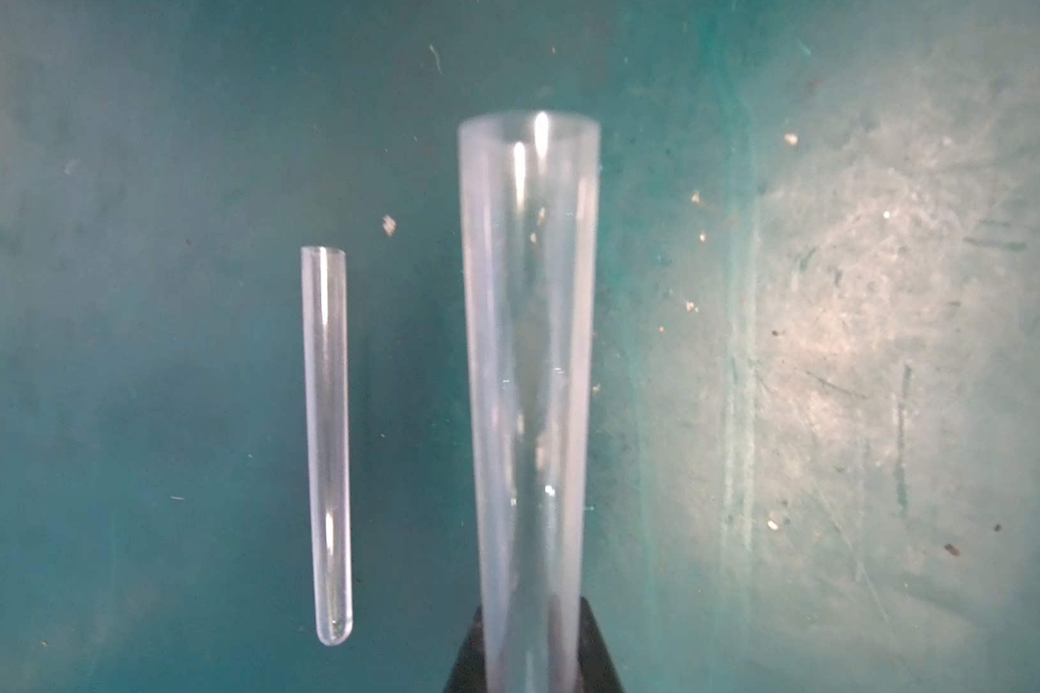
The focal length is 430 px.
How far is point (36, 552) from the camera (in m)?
0.221
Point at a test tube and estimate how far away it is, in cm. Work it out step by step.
Pixel: (325, 338)
Edge pixels: (323, 247), (331, 645)
Apparent size = √((331 − 323)² + (645 − 247)²) = 398 px
Real size ≈ 15.7 cm
Distance = focal length × real size ÷ apparent size = 430 × 15.7 ÷ 398 = 17.0 cm
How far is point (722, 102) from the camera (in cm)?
13.6
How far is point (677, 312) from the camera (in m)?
0.144
